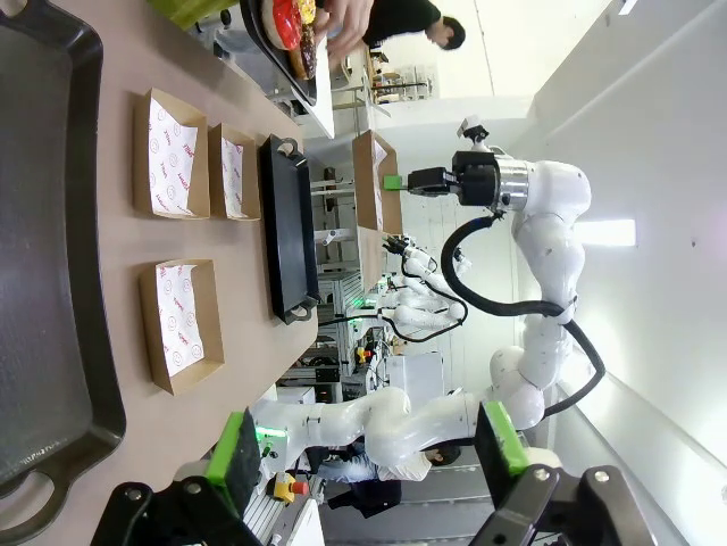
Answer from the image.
> Which is the far one, the spot at [715, 341] or the spot at [601, 160]?
The spot at [601, 160]
> Which is the far one, the spot at [625, 432] or the spot at [286, 447]?
The spot at [625, 432]
> Which is the far one, the spot at [671, 383] or the spot at [170, 84]?
The spot at [671, 383]
